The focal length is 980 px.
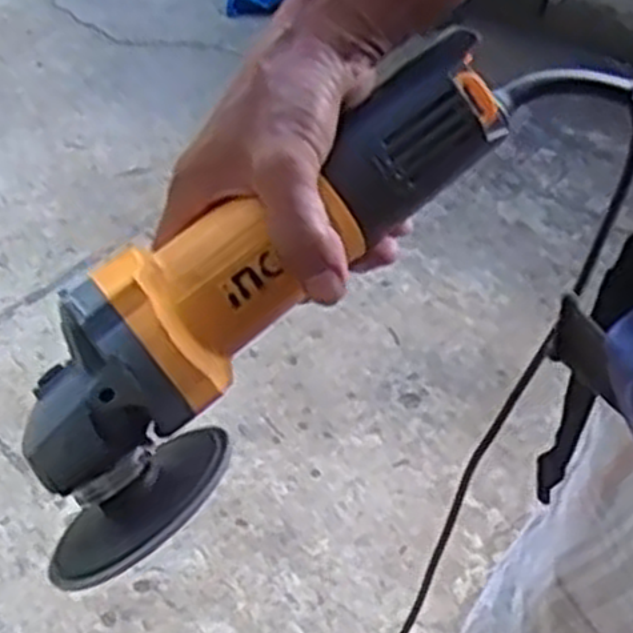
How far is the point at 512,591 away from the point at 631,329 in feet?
0.856

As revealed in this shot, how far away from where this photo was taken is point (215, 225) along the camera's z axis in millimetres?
416

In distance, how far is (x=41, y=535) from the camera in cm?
130.1

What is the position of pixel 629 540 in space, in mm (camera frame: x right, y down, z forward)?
(152, 108, 503)

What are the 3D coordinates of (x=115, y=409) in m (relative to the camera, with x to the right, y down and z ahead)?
(-0.081, 0.037, 0.395)

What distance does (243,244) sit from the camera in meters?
0.411

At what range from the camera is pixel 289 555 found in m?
1.334

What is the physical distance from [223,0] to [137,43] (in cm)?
25.7

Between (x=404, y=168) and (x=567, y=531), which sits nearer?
(x=404, y=168)

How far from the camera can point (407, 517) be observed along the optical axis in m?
1.396

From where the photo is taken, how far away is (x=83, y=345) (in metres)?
0.407

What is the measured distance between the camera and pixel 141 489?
42.5 cm

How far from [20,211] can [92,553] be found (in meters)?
1.448

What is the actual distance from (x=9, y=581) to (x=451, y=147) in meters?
1.020

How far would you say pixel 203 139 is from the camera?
42.3 centimetres

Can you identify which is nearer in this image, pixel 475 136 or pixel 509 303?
pixel 475 136

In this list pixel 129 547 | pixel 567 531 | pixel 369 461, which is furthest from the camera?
pixel 369 461

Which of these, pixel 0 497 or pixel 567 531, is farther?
pixel 0 497

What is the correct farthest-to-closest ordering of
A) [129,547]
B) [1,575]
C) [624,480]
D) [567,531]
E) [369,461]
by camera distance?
[369,461], [1,575], [567,531], [624,480], [129,547]

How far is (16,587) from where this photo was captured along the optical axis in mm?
1249

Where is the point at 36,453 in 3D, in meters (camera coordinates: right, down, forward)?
(-0.114, 0.056, 0.402)

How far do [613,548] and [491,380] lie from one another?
108.8 centimetres

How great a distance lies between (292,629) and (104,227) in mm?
817
